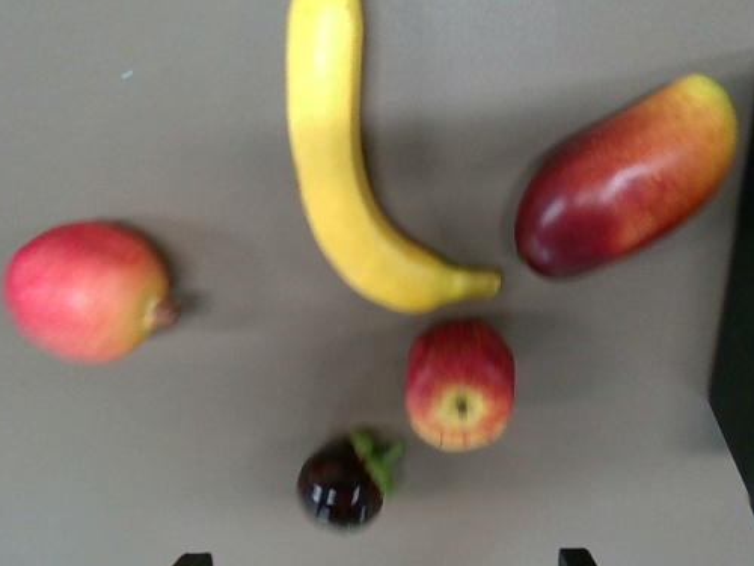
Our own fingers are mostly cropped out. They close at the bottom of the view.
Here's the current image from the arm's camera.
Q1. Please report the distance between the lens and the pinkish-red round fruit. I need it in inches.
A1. around 11.9 inches

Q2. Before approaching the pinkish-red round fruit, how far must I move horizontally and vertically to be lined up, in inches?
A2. 6.6 inches to the left / 3.0 inches up

